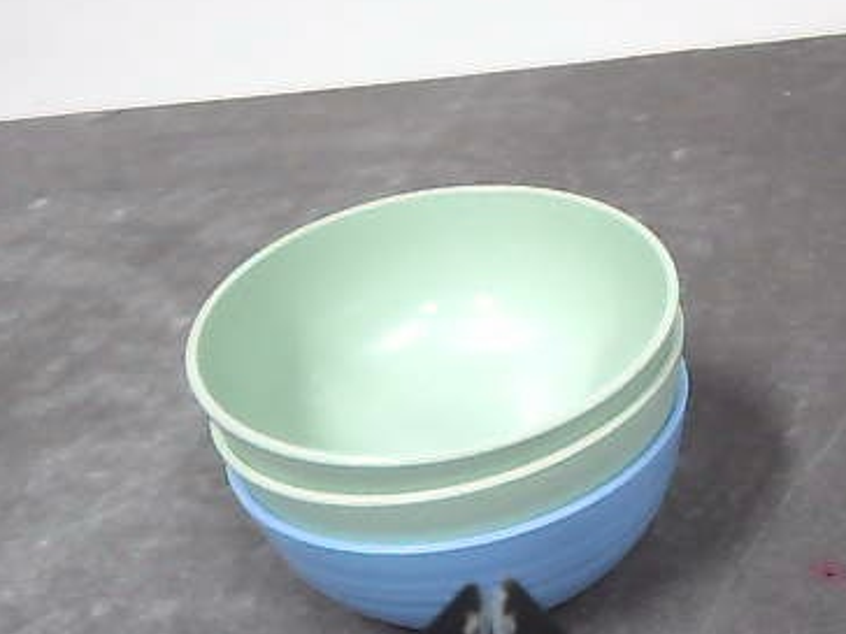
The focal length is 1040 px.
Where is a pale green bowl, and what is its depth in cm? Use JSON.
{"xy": [498, 502], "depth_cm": 25.0}
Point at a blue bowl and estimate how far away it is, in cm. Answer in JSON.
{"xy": [558, 551], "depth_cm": 26.4}
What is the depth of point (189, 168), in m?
0.702
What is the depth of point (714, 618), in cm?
29.2
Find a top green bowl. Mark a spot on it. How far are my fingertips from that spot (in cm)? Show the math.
Where the fingertips would meet: at (491, 609), depth ≈ 13.4 cm
Top green bowl: at (424, 340), depth ≈ 37.2 cm
Forward = object depth - fingertip depth = 37.2 - 13.4 = 23.8 cm
Right of the fingertips ≈ -2.4 cm
Down from the fingertips ≈ -5.0 cm
Distance = √(forward² + right² + down²) = √(23.8² + (-2.4)² + (-5.0)²) = 24.4 cm
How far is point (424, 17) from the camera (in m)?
0.752
